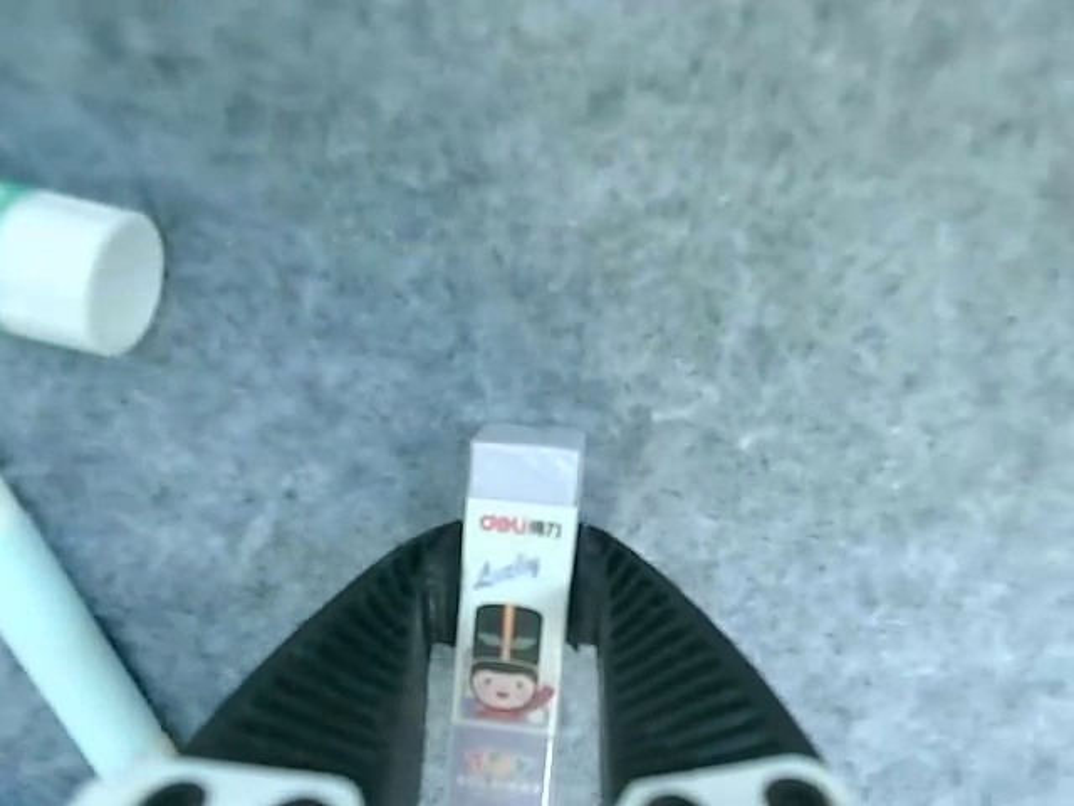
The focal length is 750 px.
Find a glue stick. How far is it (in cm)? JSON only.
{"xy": [76, 269], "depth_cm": 10.1}
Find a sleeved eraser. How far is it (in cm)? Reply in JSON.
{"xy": [522, 487], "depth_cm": 10.7}
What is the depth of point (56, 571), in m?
0.130
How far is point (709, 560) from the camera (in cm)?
13.3
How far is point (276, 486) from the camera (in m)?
0.130
